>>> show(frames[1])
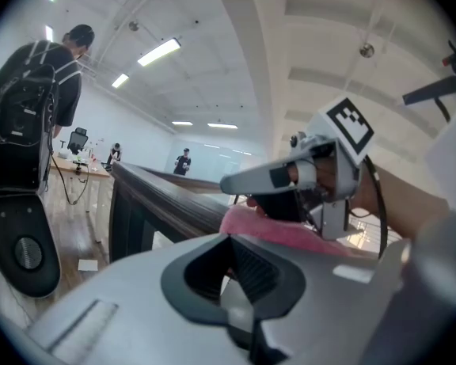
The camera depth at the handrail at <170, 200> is 0.2 metres.
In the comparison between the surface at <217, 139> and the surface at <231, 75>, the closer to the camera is the surface at <231, 75>.
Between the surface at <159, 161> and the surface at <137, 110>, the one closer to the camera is the surface at <137, 110>.
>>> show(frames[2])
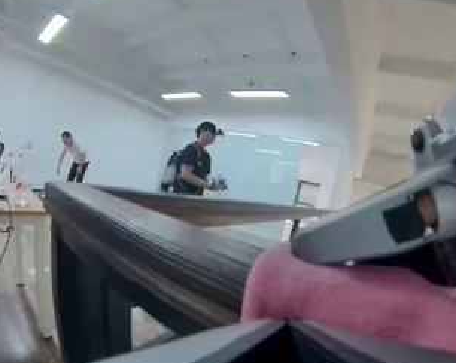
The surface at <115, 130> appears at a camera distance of 5.5 metres.
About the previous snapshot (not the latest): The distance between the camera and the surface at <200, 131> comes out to 5.6 metres.
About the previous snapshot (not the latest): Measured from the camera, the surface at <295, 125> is 3.5 metres away.
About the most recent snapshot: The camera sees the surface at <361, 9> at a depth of 1.3 metres.
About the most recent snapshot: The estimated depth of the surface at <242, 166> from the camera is 5.3 metres.
